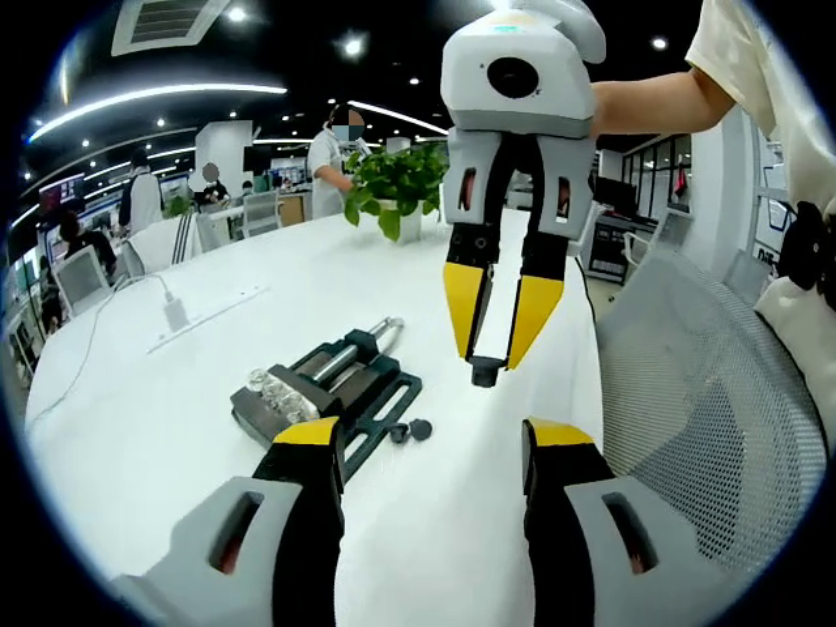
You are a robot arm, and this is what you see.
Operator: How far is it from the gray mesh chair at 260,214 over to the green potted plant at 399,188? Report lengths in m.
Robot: 2.728 meters.
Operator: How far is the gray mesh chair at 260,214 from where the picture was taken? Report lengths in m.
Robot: 2.610 meters.
